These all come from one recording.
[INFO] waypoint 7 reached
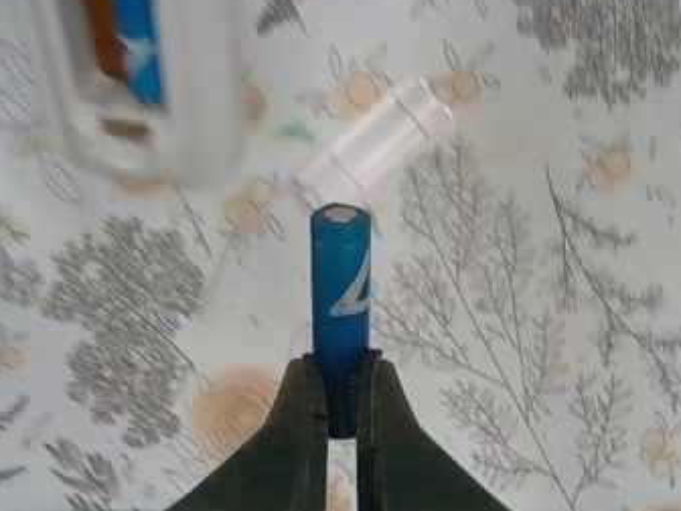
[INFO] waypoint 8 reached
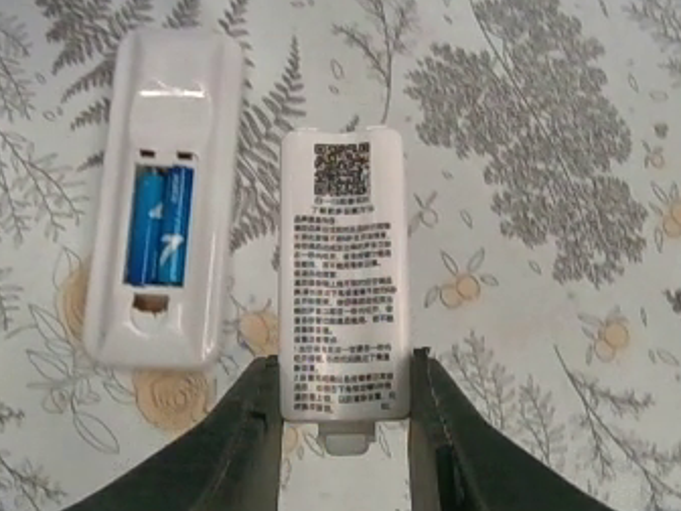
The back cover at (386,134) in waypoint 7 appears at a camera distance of 11 inches.
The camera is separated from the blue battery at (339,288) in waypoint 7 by 5 inches.
